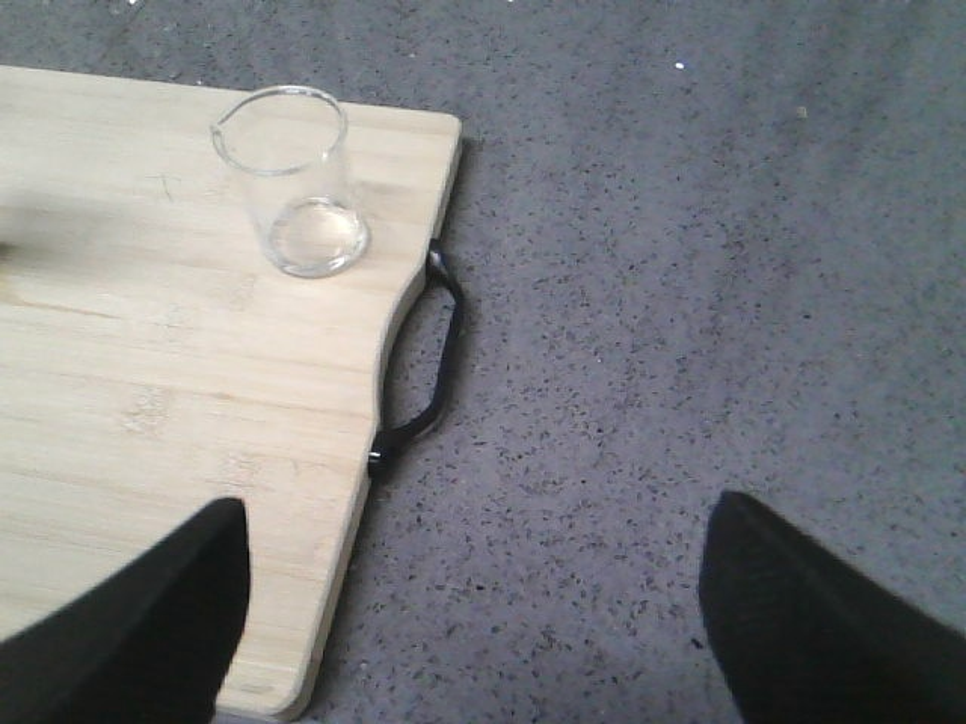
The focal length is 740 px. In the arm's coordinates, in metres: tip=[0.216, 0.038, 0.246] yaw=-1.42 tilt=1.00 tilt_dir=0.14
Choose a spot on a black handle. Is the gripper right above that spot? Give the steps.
Black handle: pixel (394, 441)
Spot straight below the gripper: (487, 717)
Error right in the picture ≈ -0.032 m
Error up in the picture ≈ 0.089 m
Picture right, in the arm's axes = (cos(yaw), sin(yaw)) = (cos(-1.42), sin(-1.42)) = (0.150, -0.989)
Picture up, in the arm's axes = (-sin(yaw), cos(yaw)) = (0.989, 0.150)
Move = error right * picture right + error up * picture up = -0.032 * (0.150, -0.989) + 0.089 * (0.989, 0.150) = (0.083, 0.045) m
Target = tip + move = (0.216, 0.038) + (0.083, 0.045) = (0.299, 0.083) m
Length of the move = sqrt(0.083^2 + 0.045^2) = 0.094 m
Lined up (within 0.02 m)? 0.094 >= 0.02, so no
